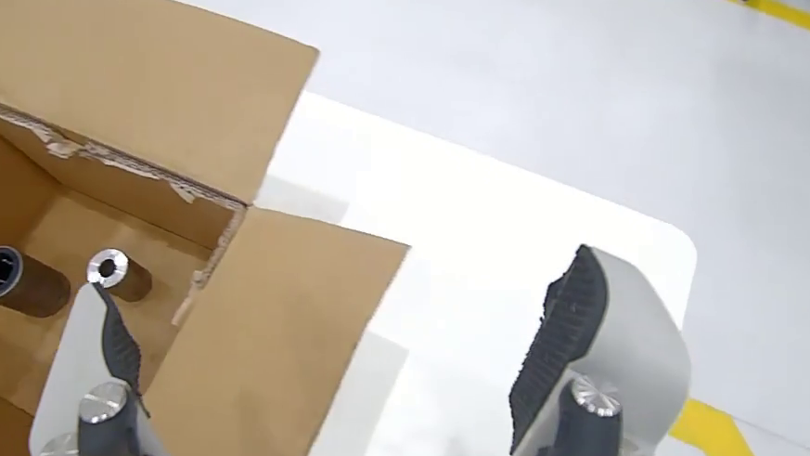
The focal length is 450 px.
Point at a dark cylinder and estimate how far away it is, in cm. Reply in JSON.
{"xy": [10, 280], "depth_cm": 38.0}
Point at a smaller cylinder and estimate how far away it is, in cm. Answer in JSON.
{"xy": [109, 269], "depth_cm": 41.2}
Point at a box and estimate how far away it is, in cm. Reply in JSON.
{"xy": [100, 116], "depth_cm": 32.5}
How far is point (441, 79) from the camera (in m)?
1.288
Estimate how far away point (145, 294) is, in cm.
43.9
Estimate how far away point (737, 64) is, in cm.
125.6
